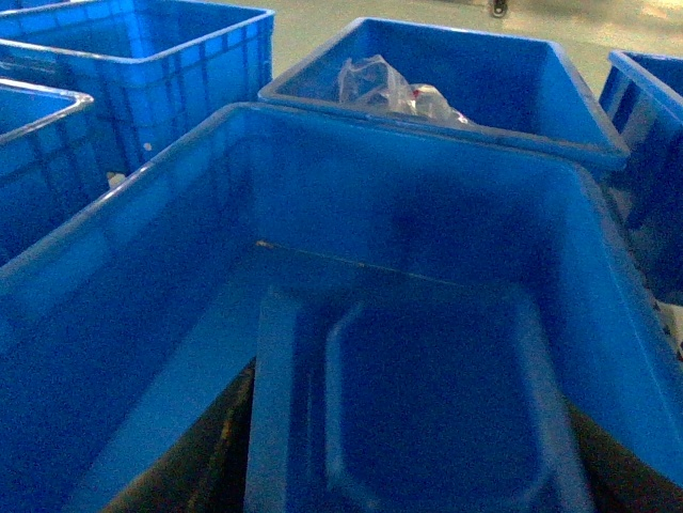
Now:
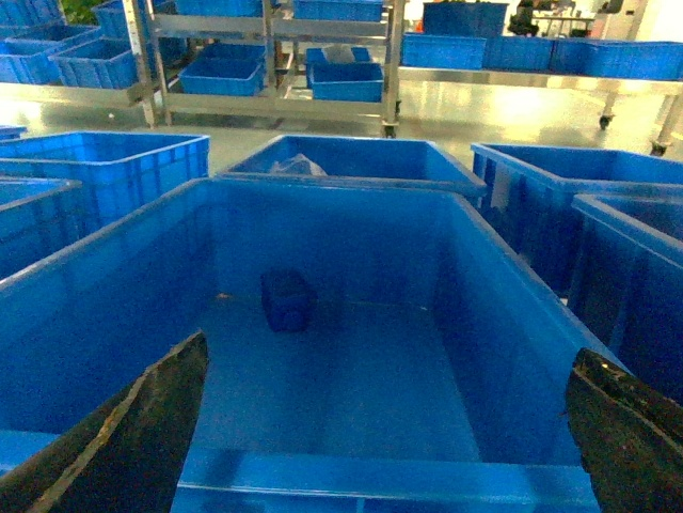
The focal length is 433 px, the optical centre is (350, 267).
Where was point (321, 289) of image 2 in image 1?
[378, 255]
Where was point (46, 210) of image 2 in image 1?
[48, 142]
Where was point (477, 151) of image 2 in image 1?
[617, 64]
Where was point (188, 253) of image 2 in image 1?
[217, 207]
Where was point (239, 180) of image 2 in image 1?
[287, 110]
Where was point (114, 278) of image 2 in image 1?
[100, 276]
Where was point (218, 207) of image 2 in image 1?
[260, 143]
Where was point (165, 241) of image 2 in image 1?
[182, 202]
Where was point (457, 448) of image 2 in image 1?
out of view
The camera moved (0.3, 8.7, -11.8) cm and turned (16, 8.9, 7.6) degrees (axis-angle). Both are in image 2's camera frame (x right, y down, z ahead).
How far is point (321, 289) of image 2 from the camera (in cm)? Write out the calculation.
Same point in image 1: (378, 255)
Lens distortion: small
Corrected for the turn = (378, 255) rotated by (-16, -8.9, -7.6) degrees = (317, 379)
Parallax in y = 379 - 289 = 90 px
Pixels from centre = 379 - 267 = 112 px
Depth = (focal length * move down - pixels from centre * move ahead) / parallax = (433 * 8.7 - 112 * (-11.8)) / 90 = (3767.1 - (-1321.6)) / 90 = 5088.7 / 90 = 56.5 cm
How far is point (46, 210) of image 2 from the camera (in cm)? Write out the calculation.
Same point in image 1: (48, 142)
Lens distortion: small
Corrected for the turn = (48, 142) rotated by (-16, -8.9, -7.6) degrees = (-61, 307)
Parallax in x = -61 - 46 = -107 px
Pixels from centre = -61 - 350 = -411 px
Depth = (focal length * move right - pixels from centre * move ahead) / parallax = (433 * 0.3 - (-411) * (-11.8)) / (-107) = (129.9 - 4849.8) / (-107) = -4719.9 / (-107) = 44.1 cm
